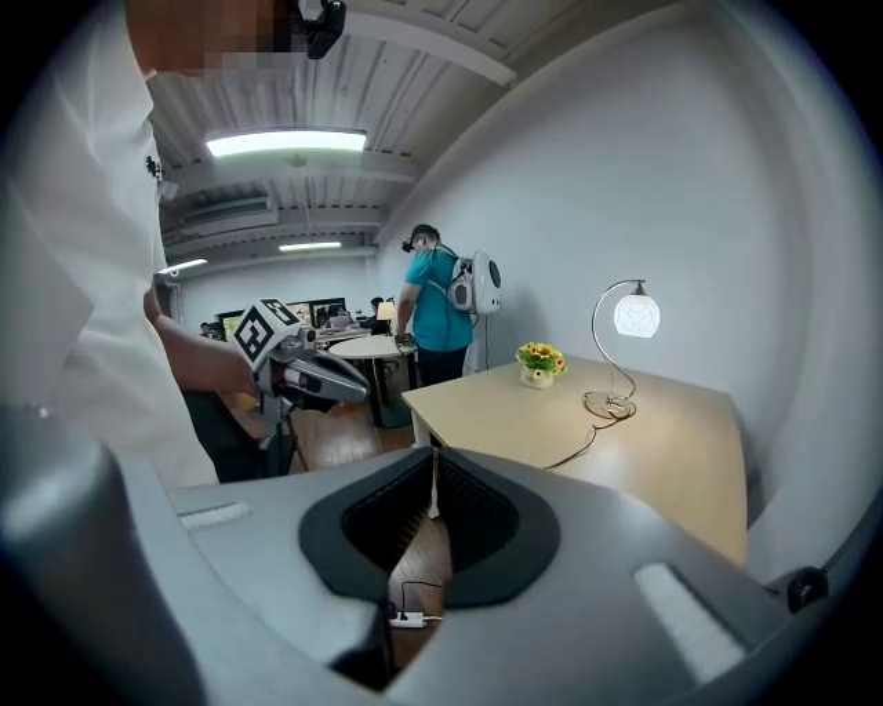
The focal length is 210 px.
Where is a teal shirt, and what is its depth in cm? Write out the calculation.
Position in the image: (443, 330)
Edge pixels: (432, 251), (445, 351)
Apparent span = √((445 − 432)² + (351 − 251)²) = 101 px
True span ≈ 58.8 cm
Distance from the camera = focal length × true span / apparent span = 210 × 58.8 / 101 = 122.3 cm
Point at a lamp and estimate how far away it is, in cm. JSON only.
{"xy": [636, 317], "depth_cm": 41.5}
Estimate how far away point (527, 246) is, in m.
1.193
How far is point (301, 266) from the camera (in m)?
4.029
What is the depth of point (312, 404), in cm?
26.4
